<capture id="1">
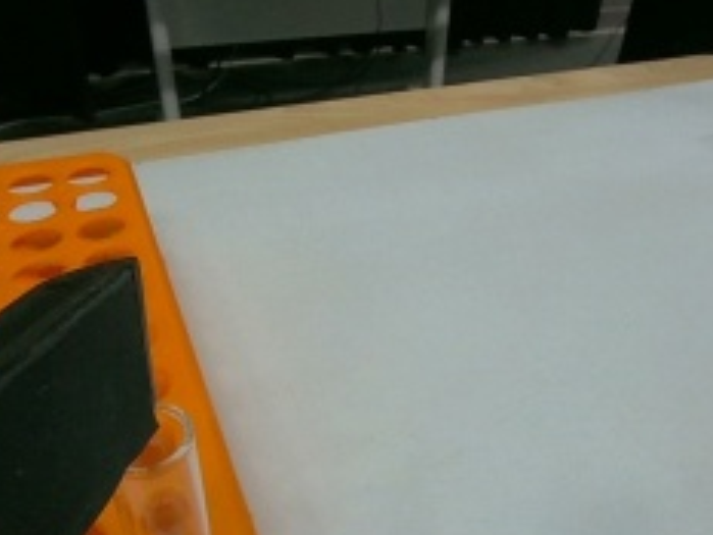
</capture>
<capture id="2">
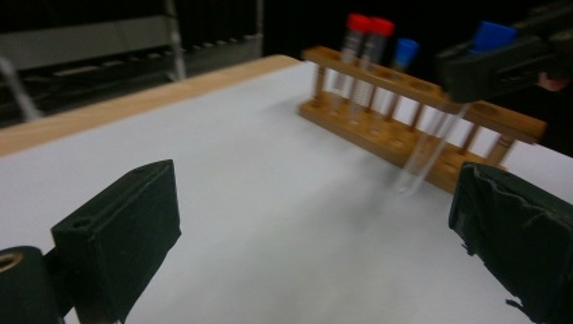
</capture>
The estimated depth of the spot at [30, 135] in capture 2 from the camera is 352 millimeters.
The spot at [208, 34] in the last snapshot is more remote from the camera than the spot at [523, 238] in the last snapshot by 2178 millimeters.
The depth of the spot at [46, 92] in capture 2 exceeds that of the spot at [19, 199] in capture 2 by 1343 millimeters.
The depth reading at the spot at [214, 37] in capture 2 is 2292 millimeters.
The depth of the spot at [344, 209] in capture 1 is 368 millimeters.
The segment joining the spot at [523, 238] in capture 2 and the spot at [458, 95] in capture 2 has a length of 109 millimeters.
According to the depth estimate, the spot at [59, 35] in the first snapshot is 1521 millimeters from the camera.
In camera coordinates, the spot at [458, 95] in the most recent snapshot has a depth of 153 millimeters.
